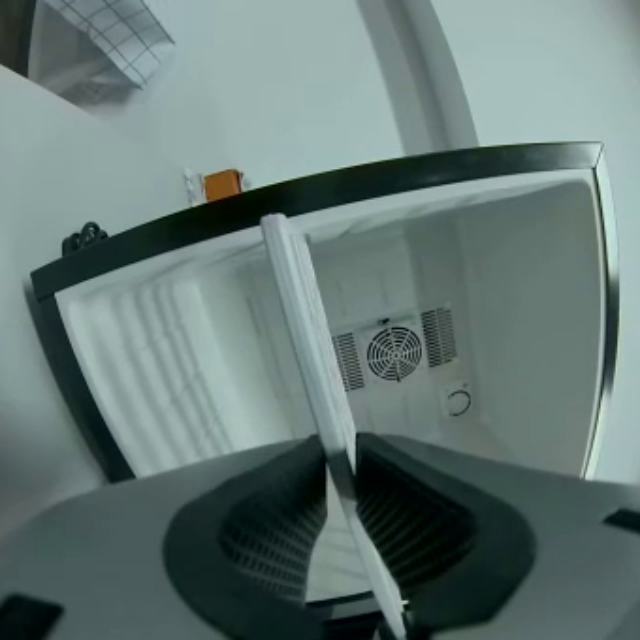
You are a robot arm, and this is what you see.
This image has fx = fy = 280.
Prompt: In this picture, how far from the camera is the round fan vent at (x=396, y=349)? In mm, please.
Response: 406 mm

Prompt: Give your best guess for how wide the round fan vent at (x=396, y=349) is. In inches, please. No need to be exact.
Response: 3 in

